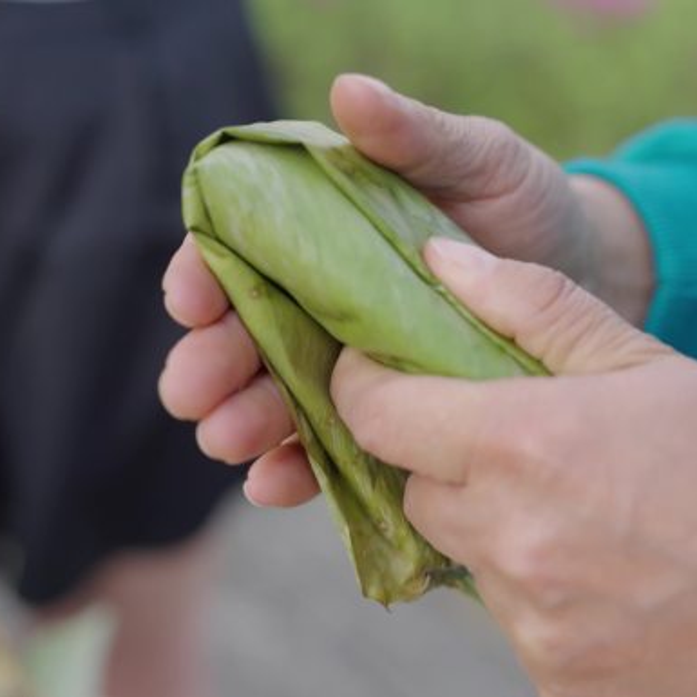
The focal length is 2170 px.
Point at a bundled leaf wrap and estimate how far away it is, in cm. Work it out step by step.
Pixel: (328, 299)
Edge pixels: (270, 125), (437, 582)
Size in pixels = sqrt((437 - 270)**2 + (582 - 125)**2) = 487 px
Real size ~ 12.3 cm
Distance from the camera = focal length * real size / size in pixels = 2170 * 12.3 / 487 = 54.8 cm
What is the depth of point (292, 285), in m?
0.545
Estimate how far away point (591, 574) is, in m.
0.492
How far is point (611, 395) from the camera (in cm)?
49.3
